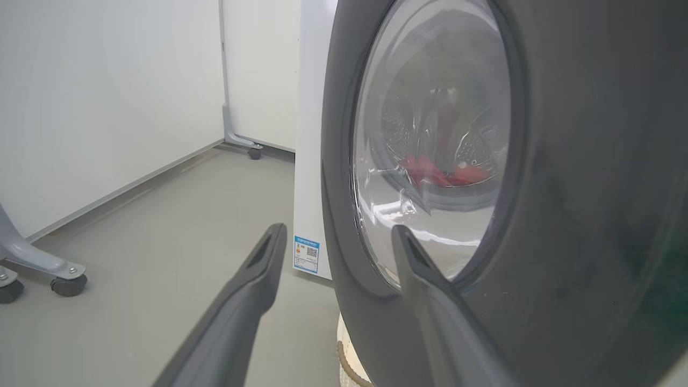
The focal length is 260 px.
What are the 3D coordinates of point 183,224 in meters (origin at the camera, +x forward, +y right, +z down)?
(0.764, -0.468, 0.108)

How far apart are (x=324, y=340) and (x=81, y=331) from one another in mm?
463

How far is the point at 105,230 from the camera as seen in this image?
0.70m

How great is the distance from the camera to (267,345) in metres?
0.52

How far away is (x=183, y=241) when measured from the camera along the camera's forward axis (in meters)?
0.71

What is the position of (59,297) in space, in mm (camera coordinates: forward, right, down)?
(520, -596, 229)

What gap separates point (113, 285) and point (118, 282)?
1.0cm

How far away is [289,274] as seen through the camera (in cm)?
65.1

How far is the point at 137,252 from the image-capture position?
651mm

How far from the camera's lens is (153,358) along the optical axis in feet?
1.51

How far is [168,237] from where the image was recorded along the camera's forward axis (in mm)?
715

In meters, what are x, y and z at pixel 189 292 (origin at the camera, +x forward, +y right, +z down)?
(0.588, -0.347, 0.236)

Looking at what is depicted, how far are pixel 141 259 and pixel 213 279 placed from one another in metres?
0.19

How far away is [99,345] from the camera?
0.46 m

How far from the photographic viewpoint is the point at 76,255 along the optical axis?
61.4 cm
